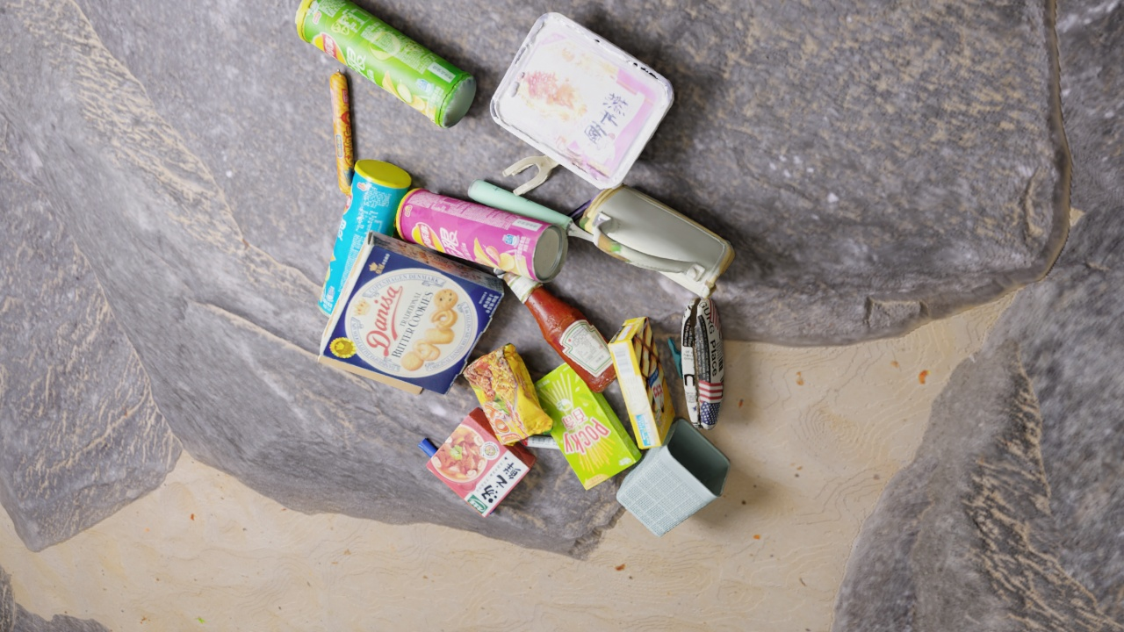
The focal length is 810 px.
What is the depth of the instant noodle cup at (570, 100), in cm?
89.6
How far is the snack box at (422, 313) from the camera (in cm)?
103.5
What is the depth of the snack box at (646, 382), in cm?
98.1
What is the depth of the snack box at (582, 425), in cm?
104.8
